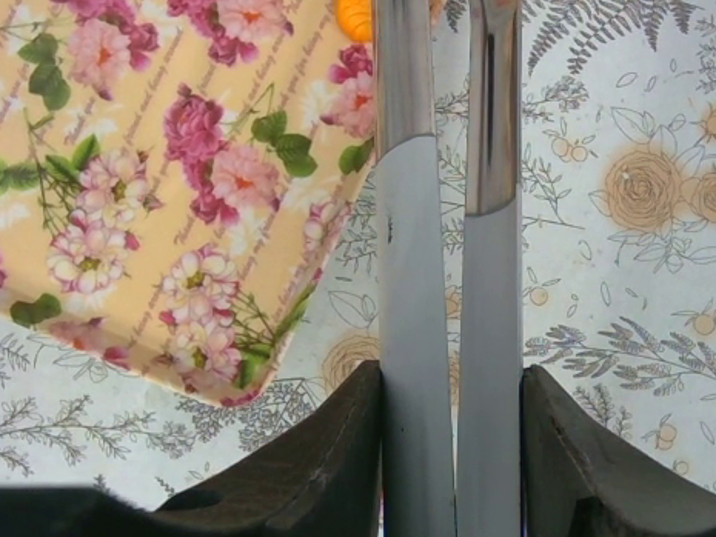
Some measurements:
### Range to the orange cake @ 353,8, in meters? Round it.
I'd estimate 0.32 m.

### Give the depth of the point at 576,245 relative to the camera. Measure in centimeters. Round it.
Around 33 cm.

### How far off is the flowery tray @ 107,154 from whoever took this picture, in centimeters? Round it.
I'd estimate 34 cm.

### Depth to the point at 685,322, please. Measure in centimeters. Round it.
It's roughly 32 cm from the lens.

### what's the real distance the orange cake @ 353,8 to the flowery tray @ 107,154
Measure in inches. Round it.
The distance is about 5 in.

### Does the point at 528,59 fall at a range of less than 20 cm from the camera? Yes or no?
No.

